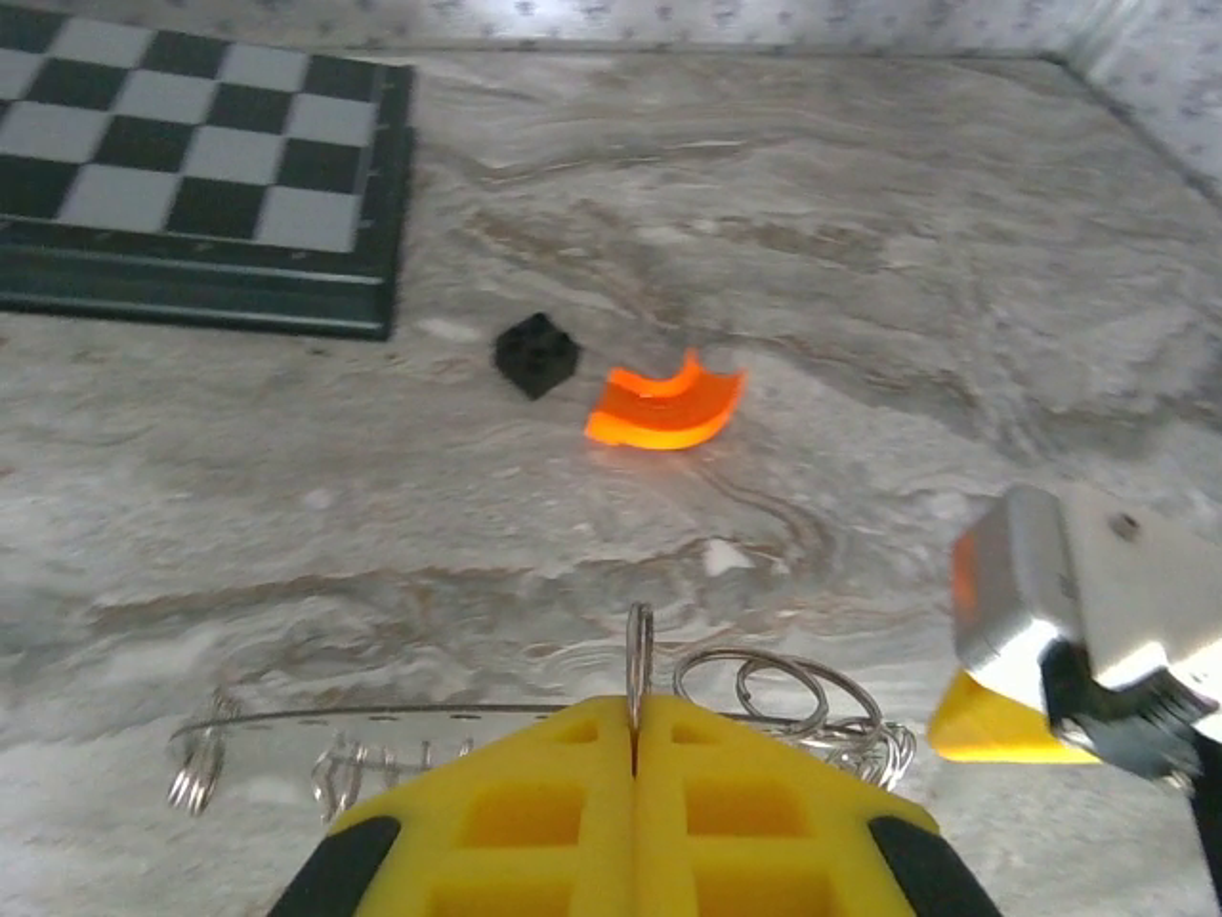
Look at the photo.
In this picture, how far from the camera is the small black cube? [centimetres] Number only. 36.2
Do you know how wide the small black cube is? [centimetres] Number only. 3.7
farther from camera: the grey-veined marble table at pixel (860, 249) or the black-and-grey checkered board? grey-veined marble table
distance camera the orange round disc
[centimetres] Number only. 36.6
